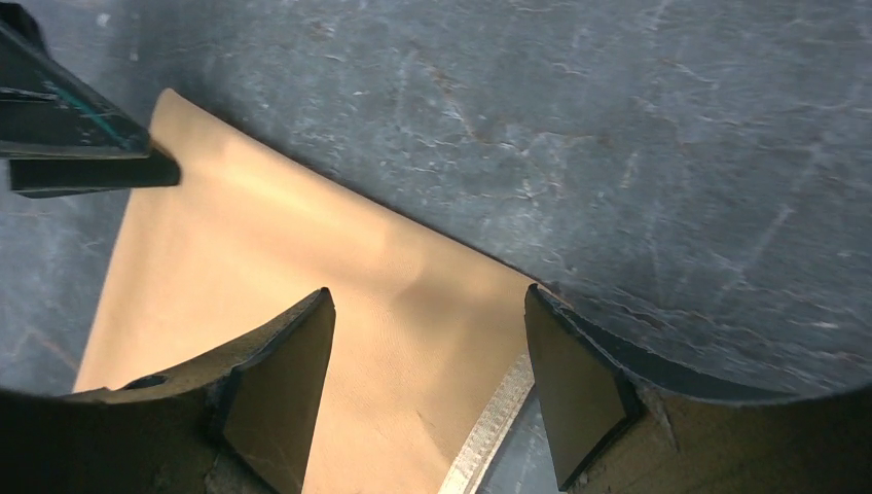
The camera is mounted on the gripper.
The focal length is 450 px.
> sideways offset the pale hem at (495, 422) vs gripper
Right 0.9 in
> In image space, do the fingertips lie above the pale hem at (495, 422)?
Yes
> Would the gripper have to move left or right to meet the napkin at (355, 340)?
Left
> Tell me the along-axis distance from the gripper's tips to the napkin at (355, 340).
Approximately 0.4 in
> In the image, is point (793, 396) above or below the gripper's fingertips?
Below
